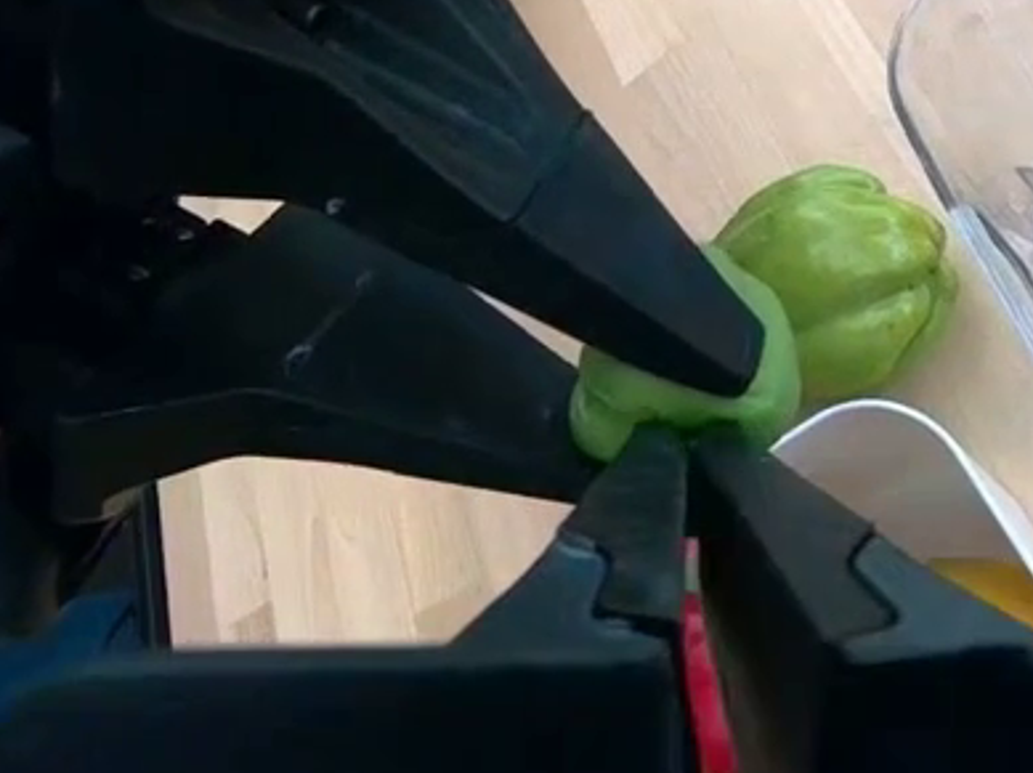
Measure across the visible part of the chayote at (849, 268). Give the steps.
True size ≈ 6.9 cm
Edges: (794, 174), (904, 362)
Size in pixels = sqrt((904 - 794)^2 + (362 - 174)^2) = 218 px
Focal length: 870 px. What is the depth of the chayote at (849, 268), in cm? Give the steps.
Distance = focal length * true size / size in pixels = 870 * 6.9 / 218 = 27.5 cm
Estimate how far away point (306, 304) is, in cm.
12.1
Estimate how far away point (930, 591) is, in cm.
6.4
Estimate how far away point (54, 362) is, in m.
0.12
